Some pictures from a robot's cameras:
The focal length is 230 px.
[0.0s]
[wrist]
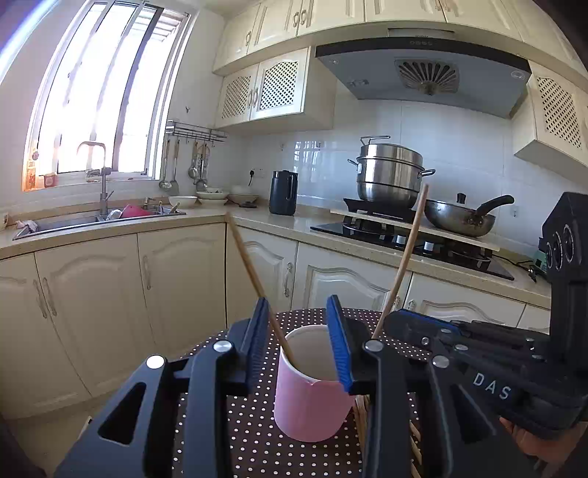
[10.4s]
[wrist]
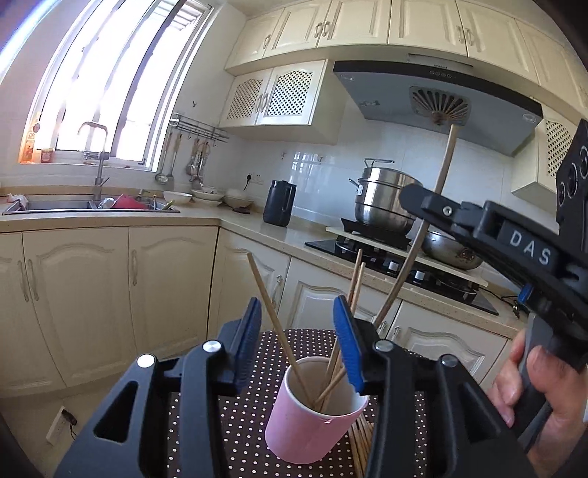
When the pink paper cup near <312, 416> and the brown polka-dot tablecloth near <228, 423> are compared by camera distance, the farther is the brown polka-dot tablecloth.
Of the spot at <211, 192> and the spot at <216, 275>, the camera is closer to the spot at <216, 275>.
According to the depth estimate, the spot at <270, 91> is 112.3cm from the camera.
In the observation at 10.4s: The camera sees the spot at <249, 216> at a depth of 128.7cm.
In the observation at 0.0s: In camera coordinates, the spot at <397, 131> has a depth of 102.5cm.
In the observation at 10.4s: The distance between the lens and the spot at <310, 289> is 76.3cm.
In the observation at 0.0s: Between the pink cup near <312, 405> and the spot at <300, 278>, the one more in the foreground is the pink cup near <312, 405>.
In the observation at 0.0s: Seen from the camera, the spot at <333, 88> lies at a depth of 112.6cm.
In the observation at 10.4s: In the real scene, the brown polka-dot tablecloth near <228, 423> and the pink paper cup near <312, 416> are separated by 12.7cm, point to point.
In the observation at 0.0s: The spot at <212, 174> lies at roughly 147.4cm from the camera.
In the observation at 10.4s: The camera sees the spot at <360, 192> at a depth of 86.7cm.
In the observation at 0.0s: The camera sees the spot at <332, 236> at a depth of 75.6cm.
